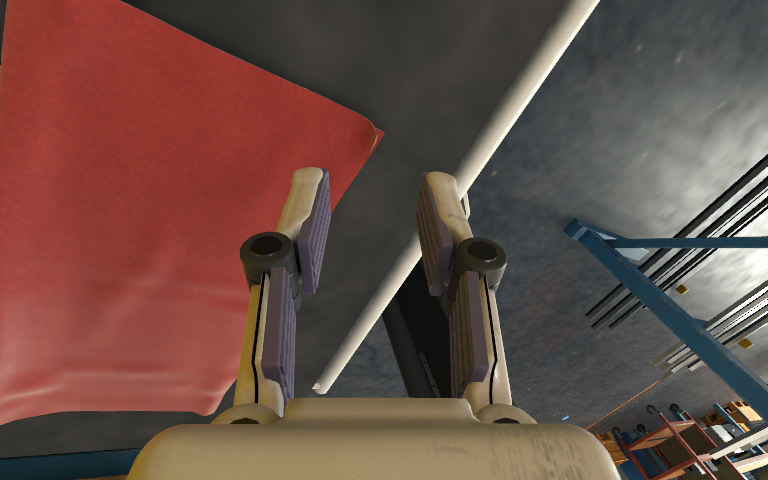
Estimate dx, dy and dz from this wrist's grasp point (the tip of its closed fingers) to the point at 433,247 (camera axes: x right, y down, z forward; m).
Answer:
(0.020, 0.011, -0.019)

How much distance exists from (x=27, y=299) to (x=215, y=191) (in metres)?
0.121

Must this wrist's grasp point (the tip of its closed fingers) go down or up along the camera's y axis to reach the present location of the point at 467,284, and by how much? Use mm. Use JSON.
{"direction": "down", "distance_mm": 21}

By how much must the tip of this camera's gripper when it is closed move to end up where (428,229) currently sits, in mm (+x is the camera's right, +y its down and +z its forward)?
(19, 5, -11)

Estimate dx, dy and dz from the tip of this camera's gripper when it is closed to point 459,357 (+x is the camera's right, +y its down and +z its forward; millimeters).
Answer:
(23, 39, -46)

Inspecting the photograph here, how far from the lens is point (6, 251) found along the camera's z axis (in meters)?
0.173

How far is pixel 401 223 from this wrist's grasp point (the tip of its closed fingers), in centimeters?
10.9

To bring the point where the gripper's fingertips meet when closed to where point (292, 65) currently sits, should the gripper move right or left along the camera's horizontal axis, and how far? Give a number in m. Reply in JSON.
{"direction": "left", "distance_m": 0.038}

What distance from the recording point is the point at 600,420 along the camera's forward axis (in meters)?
4.516

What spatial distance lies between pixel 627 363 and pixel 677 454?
2918mm

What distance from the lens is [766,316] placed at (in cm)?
147.4

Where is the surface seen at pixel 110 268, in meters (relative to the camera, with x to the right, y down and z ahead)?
(-0.156, 0.016, 0.203)

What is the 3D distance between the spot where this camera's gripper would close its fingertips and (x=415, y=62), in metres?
0.092

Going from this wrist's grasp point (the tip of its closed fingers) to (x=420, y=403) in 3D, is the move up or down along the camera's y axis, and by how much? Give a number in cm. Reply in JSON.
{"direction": "down", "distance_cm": 3.7}

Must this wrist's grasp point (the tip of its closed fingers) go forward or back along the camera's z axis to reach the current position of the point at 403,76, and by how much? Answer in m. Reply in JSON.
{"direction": "forward", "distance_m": 0.044}

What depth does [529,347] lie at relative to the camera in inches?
100.09

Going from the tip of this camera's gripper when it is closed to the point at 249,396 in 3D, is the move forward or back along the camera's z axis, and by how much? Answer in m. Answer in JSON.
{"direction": "back", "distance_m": 0.060}

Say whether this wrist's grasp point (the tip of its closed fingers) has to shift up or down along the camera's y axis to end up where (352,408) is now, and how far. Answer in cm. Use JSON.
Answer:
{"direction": "down", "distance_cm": 3.7}

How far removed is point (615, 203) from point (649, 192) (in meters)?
0.188

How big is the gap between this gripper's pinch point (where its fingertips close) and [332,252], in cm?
11.4
